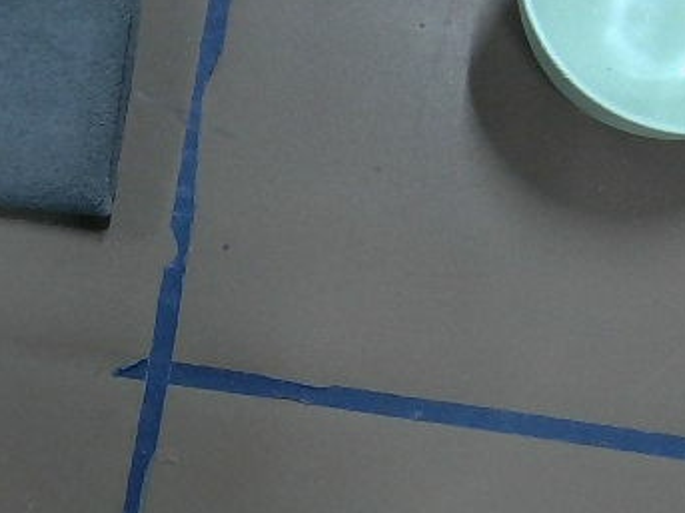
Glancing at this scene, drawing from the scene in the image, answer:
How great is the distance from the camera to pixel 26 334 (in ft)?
1.293

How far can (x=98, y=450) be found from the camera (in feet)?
1.272

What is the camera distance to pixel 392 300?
400 mm

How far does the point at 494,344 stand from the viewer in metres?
0.399

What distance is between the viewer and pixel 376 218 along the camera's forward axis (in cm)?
40.5

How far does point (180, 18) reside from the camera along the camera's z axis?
416mm

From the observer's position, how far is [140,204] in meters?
0.404

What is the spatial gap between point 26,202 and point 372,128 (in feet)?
0.497

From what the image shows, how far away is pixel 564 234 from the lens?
1.333 feet

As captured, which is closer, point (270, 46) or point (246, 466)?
point (246, 466)

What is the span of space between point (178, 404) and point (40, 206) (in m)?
0.102

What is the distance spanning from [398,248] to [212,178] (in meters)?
0.087

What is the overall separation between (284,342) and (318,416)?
1.38 inches

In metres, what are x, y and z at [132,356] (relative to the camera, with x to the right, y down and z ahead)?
(-0.090, 0.043, 0.394)

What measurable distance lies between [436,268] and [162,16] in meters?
0.164

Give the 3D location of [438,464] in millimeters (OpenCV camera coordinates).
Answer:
(41, 89, 391)

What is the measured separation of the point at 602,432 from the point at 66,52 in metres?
0.281

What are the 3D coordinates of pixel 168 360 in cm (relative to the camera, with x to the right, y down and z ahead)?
(-7.5, 4.5, 39.4)

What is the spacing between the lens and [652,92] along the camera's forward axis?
1.336 ft
